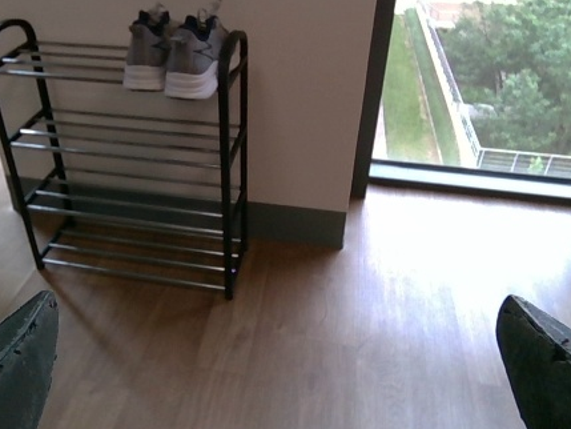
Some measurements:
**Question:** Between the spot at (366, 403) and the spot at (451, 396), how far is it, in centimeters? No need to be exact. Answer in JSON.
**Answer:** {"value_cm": 16}

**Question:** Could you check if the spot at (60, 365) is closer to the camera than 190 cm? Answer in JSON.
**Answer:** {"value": true}

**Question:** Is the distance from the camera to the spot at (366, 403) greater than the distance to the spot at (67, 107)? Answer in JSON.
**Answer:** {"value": false}

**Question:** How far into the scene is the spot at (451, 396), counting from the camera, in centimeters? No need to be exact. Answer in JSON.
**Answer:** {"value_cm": 102}

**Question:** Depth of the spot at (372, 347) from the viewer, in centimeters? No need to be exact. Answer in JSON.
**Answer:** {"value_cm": 110}

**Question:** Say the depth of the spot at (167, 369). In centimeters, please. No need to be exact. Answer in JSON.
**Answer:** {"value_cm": 101}

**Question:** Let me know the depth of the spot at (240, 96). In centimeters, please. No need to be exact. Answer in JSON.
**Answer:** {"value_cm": 107}

